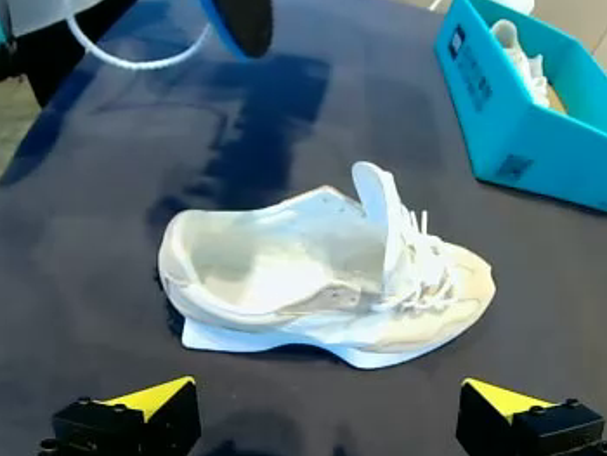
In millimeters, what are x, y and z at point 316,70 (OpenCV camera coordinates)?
(17, -245, 529)

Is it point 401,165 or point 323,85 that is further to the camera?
point 323,85

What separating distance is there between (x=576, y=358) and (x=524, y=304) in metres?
0.099

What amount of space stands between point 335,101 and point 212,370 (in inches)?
14.93

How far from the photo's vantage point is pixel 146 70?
0.500 m

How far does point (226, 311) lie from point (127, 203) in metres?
0.211

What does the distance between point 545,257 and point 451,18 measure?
1.473 ft

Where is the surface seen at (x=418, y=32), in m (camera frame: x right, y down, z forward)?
(0.233, -0.417, 0.664)

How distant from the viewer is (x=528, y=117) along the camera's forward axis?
0.339 metres

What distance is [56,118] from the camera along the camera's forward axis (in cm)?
43.3

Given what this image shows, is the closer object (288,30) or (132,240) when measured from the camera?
(132,240)

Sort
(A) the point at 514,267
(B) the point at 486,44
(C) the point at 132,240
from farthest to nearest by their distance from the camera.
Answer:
(B) the point at 486,44
(A) the point at 514,267
(C) the point at 132,240

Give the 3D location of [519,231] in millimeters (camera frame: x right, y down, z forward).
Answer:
(271, 1, 404)

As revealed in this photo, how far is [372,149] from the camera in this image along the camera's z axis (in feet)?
1.458

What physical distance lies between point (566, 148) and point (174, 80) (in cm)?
54.3

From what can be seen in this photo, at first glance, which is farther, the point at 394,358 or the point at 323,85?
the point at 323,85

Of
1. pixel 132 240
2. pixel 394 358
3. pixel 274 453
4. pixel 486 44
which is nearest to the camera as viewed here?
pixel 274 453

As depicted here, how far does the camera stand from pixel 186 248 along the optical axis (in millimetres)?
228

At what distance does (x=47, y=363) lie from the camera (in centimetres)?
26.6

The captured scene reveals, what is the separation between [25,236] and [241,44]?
1.208ft

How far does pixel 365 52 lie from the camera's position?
578mm

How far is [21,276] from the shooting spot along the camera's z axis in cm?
30.6

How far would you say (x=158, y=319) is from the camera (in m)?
0.305
